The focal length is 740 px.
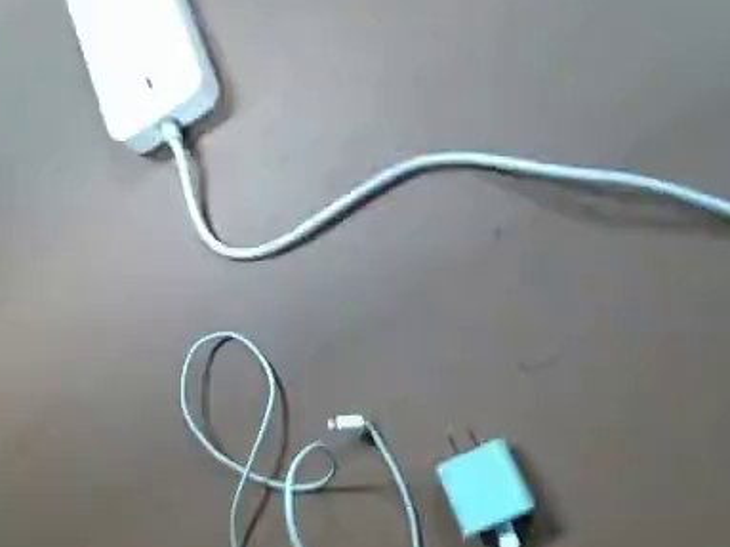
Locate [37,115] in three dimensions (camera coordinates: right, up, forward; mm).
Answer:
(-286, 137, 644)

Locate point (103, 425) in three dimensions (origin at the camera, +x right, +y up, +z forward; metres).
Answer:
(-0.197, -0.115, 0.542)

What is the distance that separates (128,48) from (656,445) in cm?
46.9

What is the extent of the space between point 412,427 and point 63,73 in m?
0.44

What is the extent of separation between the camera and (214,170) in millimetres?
555

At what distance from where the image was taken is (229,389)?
50.8 centimetres

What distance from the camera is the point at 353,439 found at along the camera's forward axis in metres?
0.47

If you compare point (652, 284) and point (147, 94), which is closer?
point (652, 284)

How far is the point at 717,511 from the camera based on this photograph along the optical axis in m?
0.38

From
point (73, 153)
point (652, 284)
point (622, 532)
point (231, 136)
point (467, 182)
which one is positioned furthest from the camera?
point (73, 153)

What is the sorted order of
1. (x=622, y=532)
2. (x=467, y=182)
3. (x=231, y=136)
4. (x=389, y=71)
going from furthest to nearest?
(x=231, y=136)
(x=389, y=71)
(x=467, y=182)
(x=622, y=532)

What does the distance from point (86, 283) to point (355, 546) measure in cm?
30.0

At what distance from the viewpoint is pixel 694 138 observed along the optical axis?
43.0 centimetres

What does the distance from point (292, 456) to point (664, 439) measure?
8.93 inches

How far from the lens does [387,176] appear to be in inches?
19.44

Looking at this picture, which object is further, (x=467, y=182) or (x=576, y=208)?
(x=467, y=182)

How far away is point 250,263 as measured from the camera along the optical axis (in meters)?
0.53

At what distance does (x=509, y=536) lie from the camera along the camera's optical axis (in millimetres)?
404

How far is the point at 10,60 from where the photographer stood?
26.49 inches

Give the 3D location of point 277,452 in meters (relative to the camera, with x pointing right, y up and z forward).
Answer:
(-0.059, -0.120, 0.483)

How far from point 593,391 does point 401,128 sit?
8.36 inches

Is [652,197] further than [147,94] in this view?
No

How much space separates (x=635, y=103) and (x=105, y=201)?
395 mm
